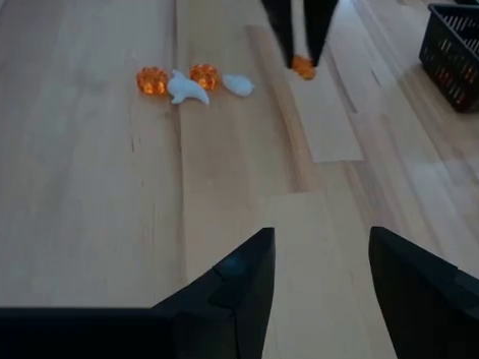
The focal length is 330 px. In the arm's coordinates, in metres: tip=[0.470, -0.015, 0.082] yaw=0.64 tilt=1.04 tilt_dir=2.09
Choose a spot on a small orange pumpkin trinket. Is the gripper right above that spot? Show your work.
Small orange pumpkin trinket: at (203, 74)
Going straight down, the gripper lands at: (277, 318)
Error right in the picture ≈ -0.067 m
Error up in the picture ≈ 0.180 m
Picture right, in the arm's axes = (cos(yaw), sin(yaw)) = (cos(0.64), sin(0.64)) = (0.802, 0.597)
Picture up, in the arm's axes = (-sin(yaw), cos(yaw)) = (-0.597, 0.802)
Move = error right * picture right + error up * picture up = -0.067 * (0.802, 0.597) + 0.180 * (-0.597, 0.802) = (-0.161, 0.104) m
New position = tip + move = (0.470, -0.015) + (-0.161, 0.104) = (0.309, 0.089) m
Length of the move = sqrt((-0.161)^2 + 0.104^2) = 0.192 m
Lined up (within 0.02 m)? 0.192 >= 0.02, so no
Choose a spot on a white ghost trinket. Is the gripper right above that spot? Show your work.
White ghost trinket: at (183, 90)
Going straight down, the gripper lands at: (277, 318)
Error right in the picture ≈ -0.078 m
Error up in the picture ≈ 0.155 m
Picture right, in the arm's axes = (cos(yaw), sin(yaw)) = (cos(0.64), sin(0.64)) = (0.802, 0.597)
Picture up, in the arm's axes = (-sin(yaw), cos(yaw)) = (-0.597, 0.802)
Move = error right * picture right + error up * picture up = -0.078 * (0.802, 0.597) + 0.155 * (-0.597, 0.802) = (-0.155, 0.078) m
New position = tip + move = (0.470, -0.015) + (-0.155, 0.078) = (0.315, 0.063) m
Length of the move = sqrt((-0.155)^2 + 0.078^2) = 0.174 m
Lined up (within 0.02 m)? 0.174 >= 0.02, so no
